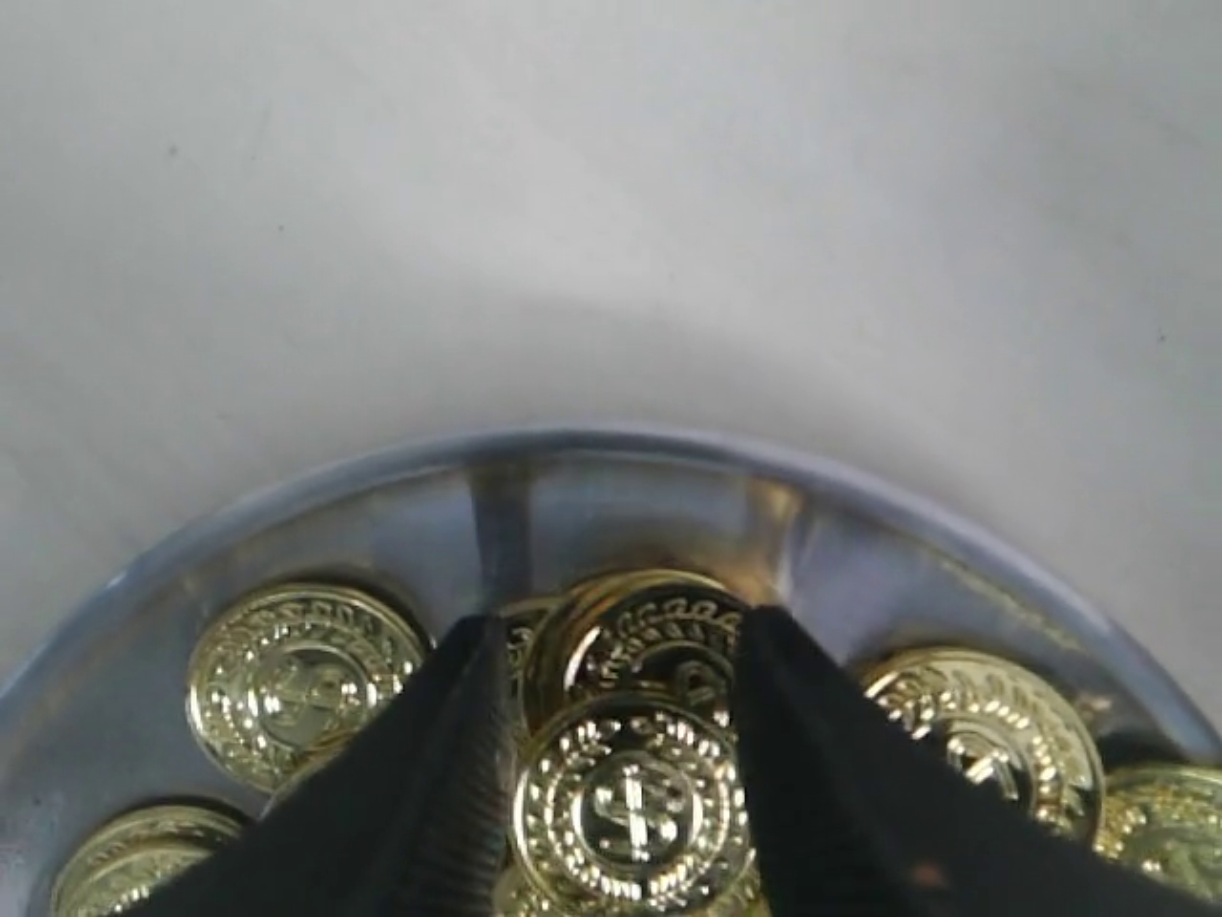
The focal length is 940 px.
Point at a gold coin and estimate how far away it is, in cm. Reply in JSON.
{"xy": [1003, 726], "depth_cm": 11.8}
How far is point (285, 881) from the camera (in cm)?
6.5
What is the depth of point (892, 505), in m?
0.12
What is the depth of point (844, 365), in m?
0.13
